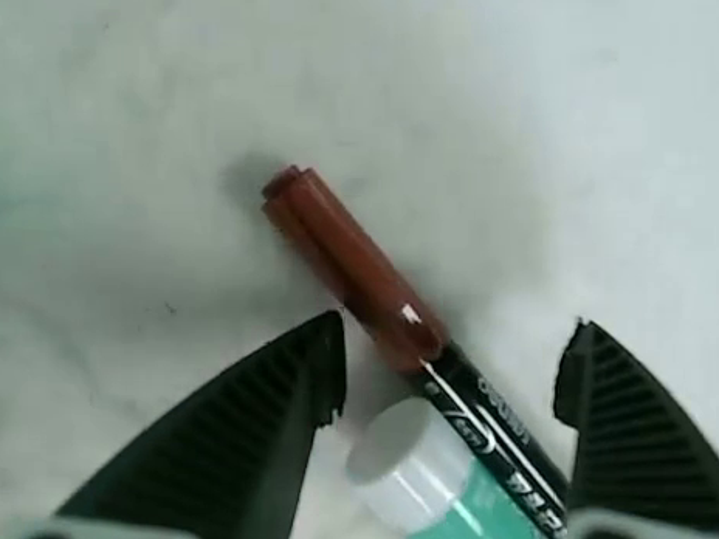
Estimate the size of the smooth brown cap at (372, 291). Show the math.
True size ≈ 4.8 cm
Edge pixels: (276, 177), (428, 358)
Apparent size = sqrt((428 - 276)^2 + (358 - 177)^2) = 236 px
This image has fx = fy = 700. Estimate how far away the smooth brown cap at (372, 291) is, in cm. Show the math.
Distance = focal length * true size / apparent size = 700 * 4.8 / 236 = 14.2 cm
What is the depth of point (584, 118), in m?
0.16
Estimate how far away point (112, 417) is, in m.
0.14
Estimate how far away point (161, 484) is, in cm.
8.7
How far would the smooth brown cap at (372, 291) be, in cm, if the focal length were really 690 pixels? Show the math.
Distance = focal length * true size / apparent size = 690 * 4.8 / 236 = 14.0 cm
